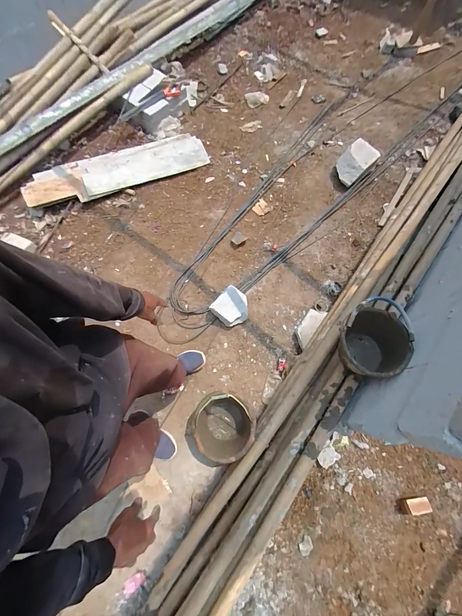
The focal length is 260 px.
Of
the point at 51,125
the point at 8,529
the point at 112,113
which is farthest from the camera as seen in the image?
the point at 112,113

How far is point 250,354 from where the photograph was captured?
1.448 metres

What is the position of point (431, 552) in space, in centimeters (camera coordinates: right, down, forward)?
(86.8, 105.8, 111.8)

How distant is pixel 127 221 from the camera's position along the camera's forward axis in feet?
5.637

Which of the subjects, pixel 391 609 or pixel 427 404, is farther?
pixel 391 609

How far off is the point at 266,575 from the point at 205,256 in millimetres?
1593

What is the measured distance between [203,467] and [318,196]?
69.75 inches

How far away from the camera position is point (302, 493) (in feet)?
4.118

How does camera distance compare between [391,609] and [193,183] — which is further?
[193,183]

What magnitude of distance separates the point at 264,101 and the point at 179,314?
1.830m

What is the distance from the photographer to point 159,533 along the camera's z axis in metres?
1.147

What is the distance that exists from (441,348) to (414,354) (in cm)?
13.7

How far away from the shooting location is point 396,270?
132.4 centimetres

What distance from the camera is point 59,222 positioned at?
1.658m

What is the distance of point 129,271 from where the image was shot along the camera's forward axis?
1.587 m

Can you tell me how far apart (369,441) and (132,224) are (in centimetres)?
185.4

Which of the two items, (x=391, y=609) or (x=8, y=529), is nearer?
(x=8, y=529)

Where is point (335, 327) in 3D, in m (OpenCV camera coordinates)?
(0.522, 0.097, 1.295)

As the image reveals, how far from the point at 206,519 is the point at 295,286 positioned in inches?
48.39

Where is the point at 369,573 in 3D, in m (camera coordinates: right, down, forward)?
(0.590, 1.132, 1.103)

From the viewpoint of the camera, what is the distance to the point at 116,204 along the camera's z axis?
1.730 metres

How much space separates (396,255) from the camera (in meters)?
1.370

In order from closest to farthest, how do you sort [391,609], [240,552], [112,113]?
[240,552], [391,609], [112,113]
